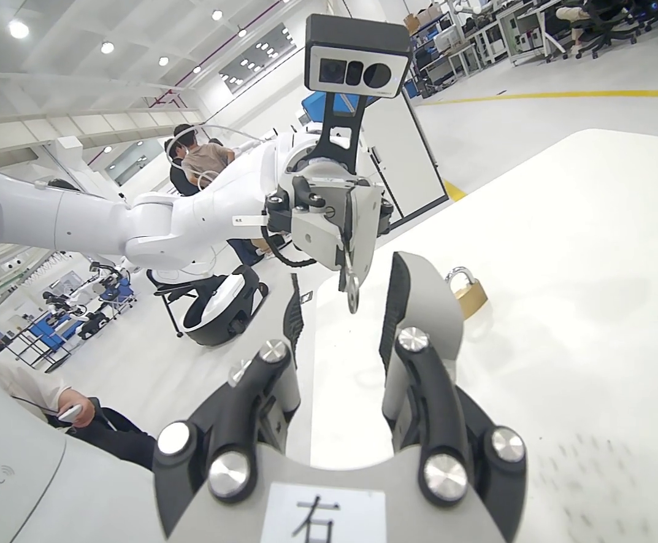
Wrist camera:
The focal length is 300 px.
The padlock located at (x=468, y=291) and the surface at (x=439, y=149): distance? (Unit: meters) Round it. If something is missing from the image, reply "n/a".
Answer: 3.8 metres
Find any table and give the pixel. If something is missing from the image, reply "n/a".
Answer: (x=607, y=261)
